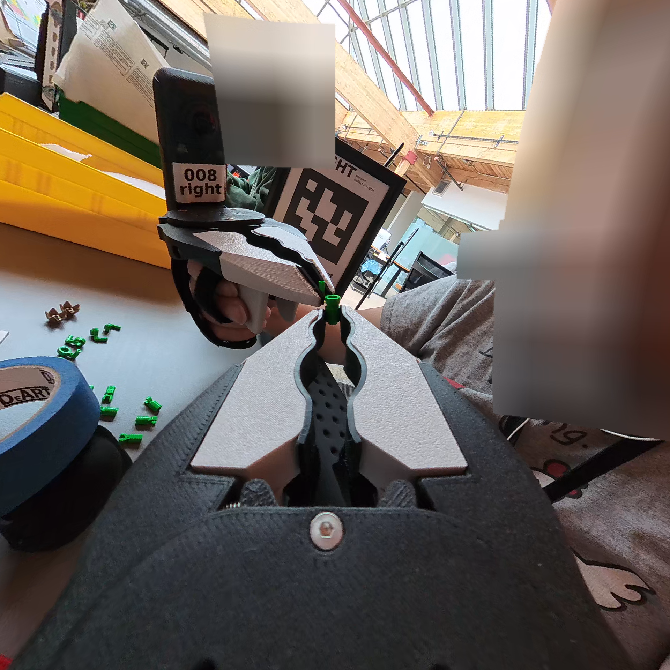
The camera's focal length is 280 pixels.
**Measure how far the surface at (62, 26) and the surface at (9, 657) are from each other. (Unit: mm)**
Straight line: 1168 millimetres.

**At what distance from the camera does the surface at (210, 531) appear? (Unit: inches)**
Roughly 2.0 inches from the viewpoint.

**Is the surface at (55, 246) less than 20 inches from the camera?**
yes

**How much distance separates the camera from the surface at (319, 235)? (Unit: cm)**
Close to 63.1 centimetres.

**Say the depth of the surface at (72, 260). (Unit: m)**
That's 0.338 metres.

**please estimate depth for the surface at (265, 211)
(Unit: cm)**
Roughly 61.5 centimetres from the viewpoint.

